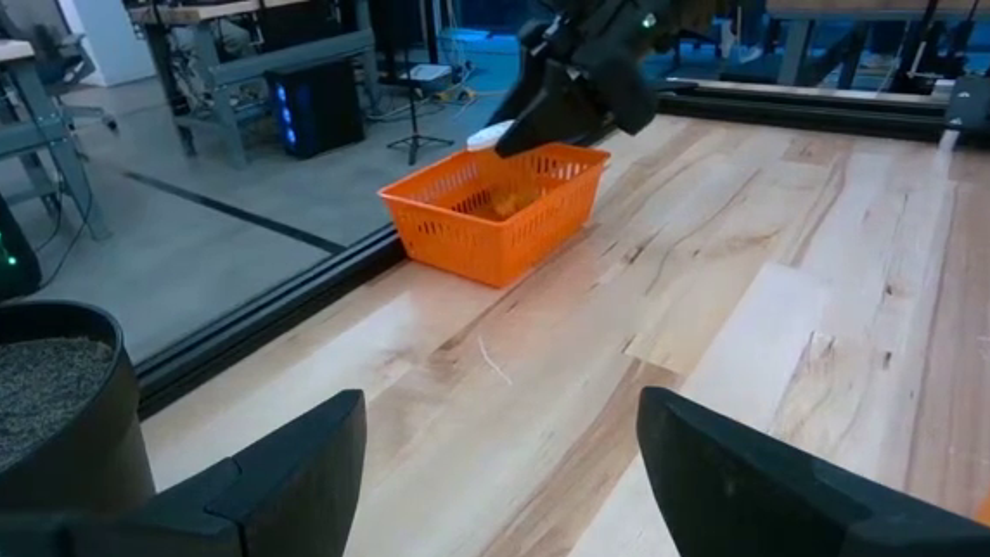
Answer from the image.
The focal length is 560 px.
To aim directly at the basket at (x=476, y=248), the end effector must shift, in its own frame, down.
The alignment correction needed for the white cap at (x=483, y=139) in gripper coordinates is 10 millimetres to the right and 38 millimetres up.
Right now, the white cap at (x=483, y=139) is 360 millimetres from the gripper tips.
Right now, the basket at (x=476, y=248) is 275 millimetres from the gripper tips.
